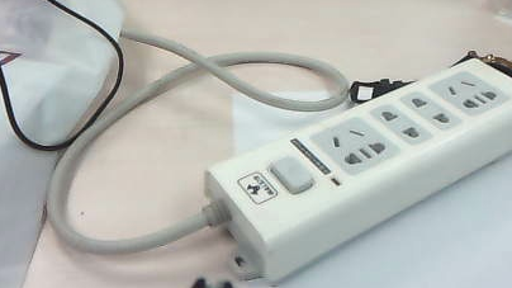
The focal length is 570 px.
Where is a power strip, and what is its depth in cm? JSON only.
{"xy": [311, 190], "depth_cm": 26.6}
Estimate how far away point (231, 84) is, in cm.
34.8
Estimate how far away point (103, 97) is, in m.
0.358
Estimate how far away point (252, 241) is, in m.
0.256
